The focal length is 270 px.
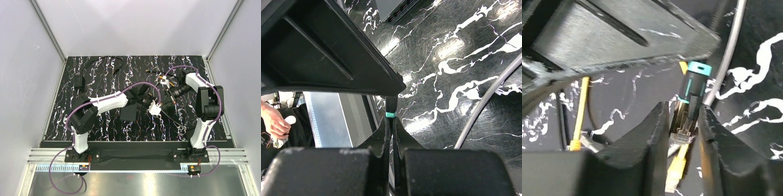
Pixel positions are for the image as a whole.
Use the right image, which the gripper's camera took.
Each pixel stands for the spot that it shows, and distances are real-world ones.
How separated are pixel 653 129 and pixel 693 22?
0.193ft

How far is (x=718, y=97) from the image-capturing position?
0.252 meters

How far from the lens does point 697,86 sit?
13.6cm

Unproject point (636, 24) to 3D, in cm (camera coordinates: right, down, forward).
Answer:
(-0.8, -3.6, 13.1)

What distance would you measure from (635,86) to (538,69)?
0.671 feet

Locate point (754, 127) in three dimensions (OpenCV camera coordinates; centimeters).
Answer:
(9.0, 2.7, 23.0)

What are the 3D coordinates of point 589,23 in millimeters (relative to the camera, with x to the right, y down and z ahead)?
(-30, -36, 131)

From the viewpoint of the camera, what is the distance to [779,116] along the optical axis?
0.213m

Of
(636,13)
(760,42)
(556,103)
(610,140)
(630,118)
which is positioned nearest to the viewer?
(636,13)

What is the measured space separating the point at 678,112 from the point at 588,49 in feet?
0.178

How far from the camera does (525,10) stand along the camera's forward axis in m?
0.118

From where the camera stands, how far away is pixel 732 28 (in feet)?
0.746

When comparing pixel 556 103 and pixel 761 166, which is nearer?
pixel 761 166

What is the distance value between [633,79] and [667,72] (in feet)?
0.177

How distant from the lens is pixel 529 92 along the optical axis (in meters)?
0.129

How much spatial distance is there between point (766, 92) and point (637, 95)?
15.9 centimetres

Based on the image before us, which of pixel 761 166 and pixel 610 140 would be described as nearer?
pixel 761 166

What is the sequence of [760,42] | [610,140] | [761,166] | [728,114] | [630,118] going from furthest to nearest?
1. [610,140]
2. [630,118]
3. [728,114]
4. [760,42]
5. [761,166]

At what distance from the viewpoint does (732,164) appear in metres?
0.072

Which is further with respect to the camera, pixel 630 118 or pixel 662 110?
pixel 630 118

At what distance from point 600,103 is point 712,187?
1.054 feet

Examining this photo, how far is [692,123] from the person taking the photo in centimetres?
13.8

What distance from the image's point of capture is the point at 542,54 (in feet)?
0.436
